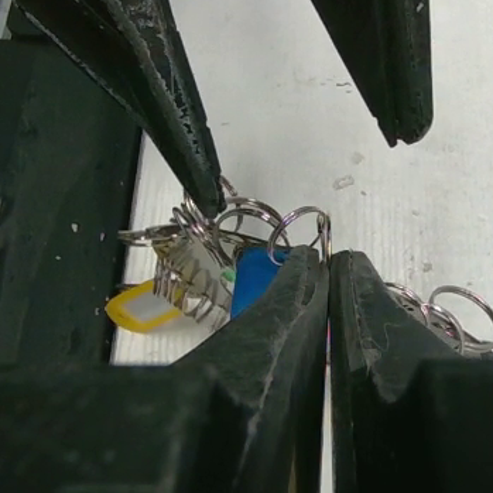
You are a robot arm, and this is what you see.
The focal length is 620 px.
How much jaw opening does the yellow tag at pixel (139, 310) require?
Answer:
~2.7 cm
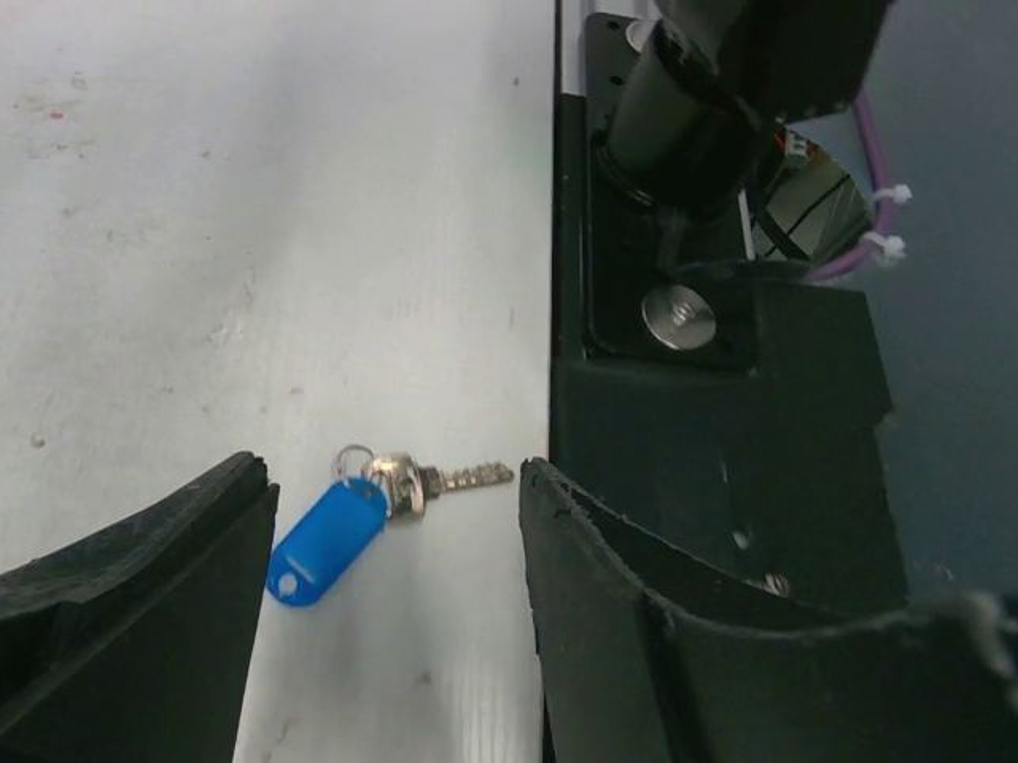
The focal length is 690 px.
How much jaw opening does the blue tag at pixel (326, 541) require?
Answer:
~2.1 cm
